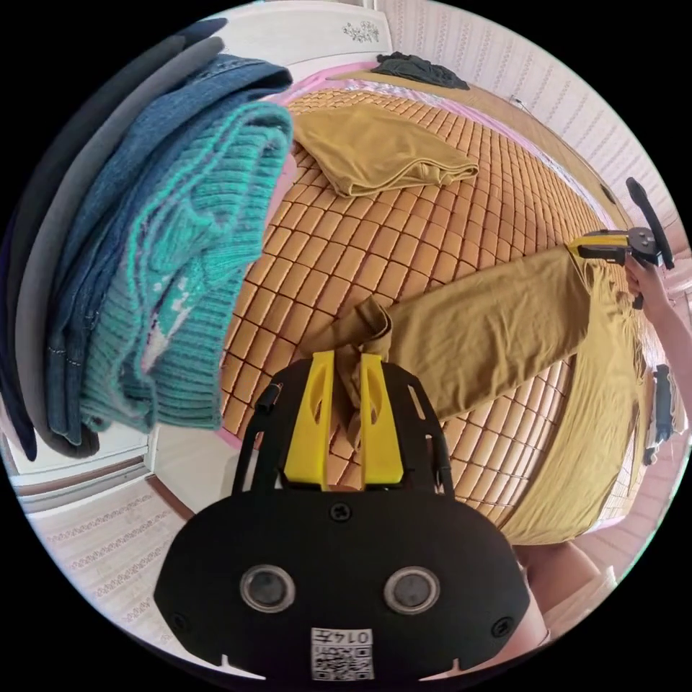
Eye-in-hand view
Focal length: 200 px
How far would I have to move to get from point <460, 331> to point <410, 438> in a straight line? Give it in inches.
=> Around 5.9 in.
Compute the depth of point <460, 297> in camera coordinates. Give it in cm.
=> Around 18.4 cm.
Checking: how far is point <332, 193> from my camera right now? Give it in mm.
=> Around 209 mm.
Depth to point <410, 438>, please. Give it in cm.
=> Around 7.1 cm.
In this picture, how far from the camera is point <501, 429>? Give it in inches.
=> Around 6.8 in.
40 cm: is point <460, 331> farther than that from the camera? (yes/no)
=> No.
